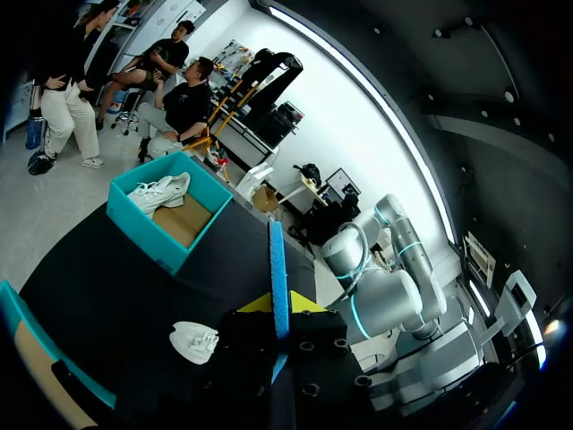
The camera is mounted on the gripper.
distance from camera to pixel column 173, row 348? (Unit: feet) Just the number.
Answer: 1.1
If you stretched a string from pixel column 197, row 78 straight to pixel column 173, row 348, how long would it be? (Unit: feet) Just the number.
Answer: 5.8
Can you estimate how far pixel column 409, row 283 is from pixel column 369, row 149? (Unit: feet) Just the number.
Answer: 10.2
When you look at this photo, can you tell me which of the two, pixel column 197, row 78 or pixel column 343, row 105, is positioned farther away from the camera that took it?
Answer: pixel column 343, row 105
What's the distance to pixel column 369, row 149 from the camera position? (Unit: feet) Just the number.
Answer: 9.2
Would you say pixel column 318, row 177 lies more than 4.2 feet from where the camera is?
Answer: yep
